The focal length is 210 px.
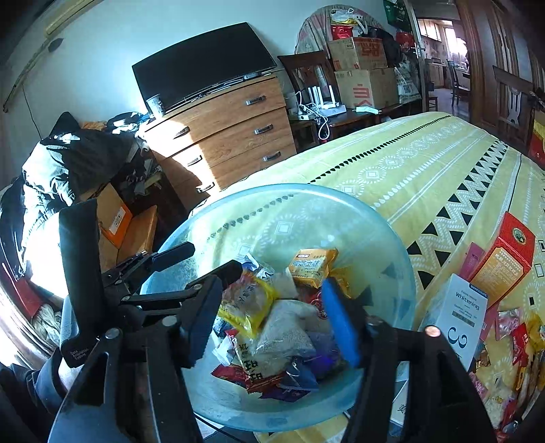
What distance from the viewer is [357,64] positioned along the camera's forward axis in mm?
1044

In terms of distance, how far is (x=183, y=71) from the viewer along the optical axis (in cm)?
88.6

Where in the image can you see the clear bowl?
(392, 239)

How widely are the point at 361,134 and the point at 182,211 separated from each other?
0.996 m

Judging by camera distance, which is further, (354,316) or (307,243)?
(307,243)

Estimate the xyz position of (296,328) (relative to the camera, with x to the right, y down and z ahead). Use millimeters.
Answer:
(27, 114, 213)

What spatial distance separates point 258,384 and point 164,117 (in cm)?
110.1

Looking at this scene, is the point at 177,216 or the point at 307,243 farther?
the point at 177,216

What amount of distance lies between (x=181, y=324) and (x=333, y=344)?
0.195m

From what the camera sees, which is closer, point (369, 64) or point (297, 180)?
point (297, 180)

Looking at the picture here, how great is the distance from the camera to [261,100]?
3.157 feet

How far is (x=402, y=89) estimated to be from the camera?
120.8cm

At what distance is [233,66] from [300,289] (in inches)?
49.98

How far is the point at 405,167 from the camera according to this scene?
48.5cm

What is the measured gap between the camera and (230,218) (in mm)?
480

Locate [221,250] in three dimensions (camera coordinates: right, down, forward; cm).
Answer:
(-10.4, 4.9, 41.6)

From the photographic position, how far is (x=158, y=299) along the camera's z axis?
0.119 metres

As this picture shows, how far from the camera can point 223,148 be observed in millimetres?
1045
